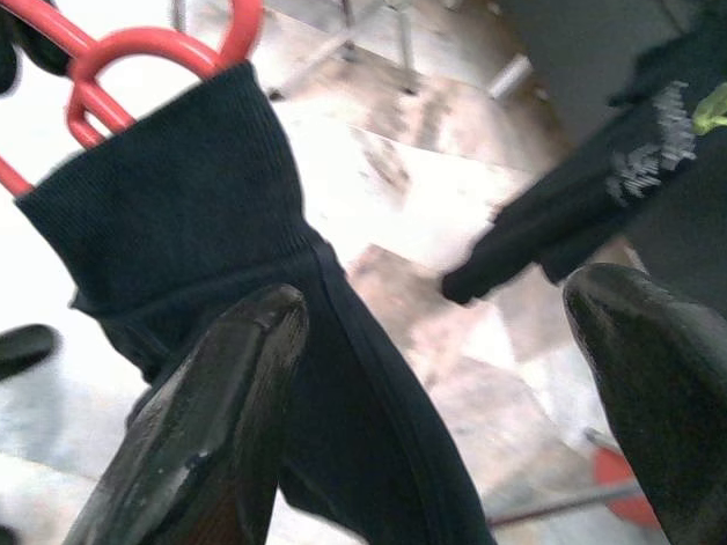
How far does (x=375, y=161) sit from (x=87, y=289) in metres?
1.131

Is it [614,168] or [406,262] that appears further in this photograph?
[406,262]

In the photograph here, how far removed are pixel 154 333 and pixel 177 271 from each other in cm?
2.5

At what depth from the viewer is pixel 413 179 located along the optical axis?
4.129ft

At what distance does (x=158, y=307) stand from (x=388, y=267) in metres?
0.986

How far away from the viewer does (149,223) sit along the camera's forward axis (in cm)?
12.5

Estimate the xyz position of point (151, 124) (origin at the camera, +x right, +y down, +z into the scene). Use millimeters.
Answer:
(-52, -36, 113)

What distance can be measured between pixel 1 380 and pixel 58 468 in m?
0.165

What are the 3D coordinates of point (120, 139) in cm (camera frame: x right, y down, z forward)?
(-6.2, -3.4, 11.8)

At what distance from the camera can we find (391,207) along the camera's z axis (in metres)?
1.189

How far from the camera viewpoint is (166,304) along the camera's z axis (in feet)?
0.445

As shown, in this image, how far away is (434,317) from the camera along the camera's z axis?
1.115 metres

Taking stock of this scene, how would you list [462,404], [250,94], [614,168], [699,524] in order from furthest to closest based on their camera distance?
[462,404]
[614,168]
[250,94]
[699,524]

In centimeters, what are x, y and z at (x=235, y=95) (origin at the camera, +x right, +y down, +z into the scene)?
(-2.9, -4.0, 10.4)

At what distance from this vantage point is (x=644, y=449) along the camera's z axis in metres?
0.078

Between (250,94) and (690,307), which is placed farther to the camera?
(250,94)

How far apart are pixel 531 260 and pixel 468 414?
419 millimetres

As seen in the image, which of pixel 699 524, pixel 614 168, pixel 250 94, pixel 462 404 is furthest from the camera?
pixel 462 404

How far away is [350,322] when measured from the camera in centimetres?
12.3

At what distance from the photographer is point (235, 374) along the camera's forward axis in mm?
66

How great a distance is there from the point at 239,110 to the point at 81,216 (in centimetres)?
5.6

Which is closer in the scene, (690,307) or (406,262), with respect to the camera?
(690,307)

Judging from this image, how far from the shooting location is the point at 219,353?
0.228ft
